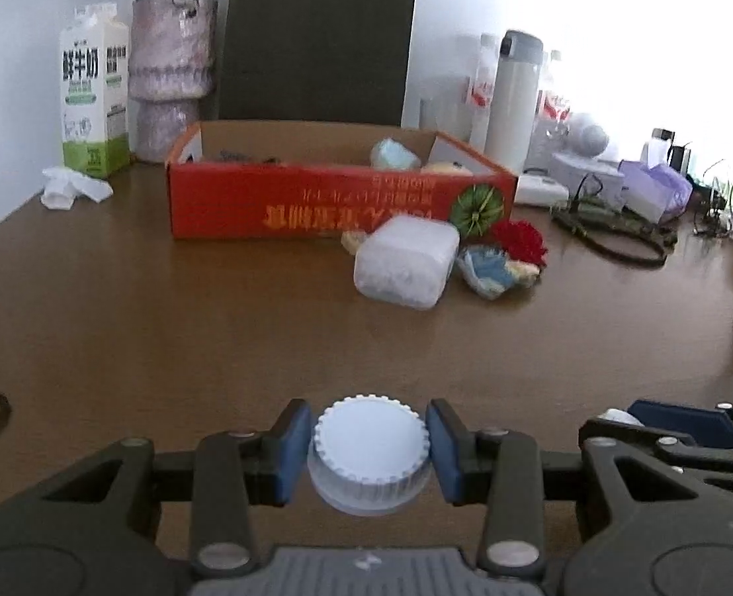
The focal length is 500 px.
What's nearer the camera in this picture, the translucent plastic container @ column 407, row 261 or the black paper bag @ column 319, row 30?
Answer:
The translucent plastic container.
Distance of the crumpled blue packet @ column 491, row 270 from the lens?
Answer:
Around 39.2 cm.
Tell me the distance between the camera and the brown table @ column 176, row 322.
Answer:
Around 31.3 cm.
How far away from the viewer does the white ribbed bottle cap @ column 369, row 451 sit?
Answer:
Around 12.4 cm.
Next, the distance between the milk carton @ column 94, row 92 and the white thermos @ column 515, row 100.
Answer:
Around 56.3 cm.
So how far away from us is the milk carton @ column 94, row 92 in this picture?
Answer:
Around 51.8 cm.
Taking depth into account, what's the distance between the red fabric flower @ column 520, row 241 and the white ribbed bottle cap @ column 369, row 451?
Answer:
Around 34.5 cm.
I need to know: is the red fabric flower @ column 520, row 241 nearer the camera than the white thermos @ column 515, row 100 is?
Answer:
Yes.
